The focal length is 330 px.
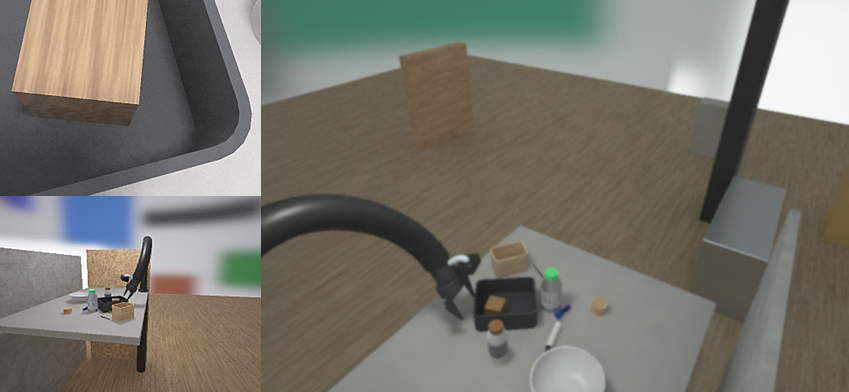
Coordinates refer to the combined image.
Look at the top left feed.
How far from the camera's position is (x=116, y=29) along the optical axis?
0.373 feet

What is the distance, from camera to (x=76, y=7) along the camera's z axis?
0.375 ft

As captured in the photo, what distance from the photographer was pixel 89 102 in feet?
0.361

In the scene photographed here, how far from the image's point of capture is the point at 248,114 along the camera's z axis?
0.100 m

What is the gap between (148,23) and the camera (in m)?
0.159

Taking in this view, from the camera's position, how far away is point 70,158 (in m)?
0.140

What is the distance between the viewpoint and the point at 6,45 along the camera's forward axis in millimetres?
151

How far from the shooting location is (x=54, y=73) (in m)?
0.108

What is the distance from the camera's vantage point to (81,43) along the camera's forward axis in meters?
0.111
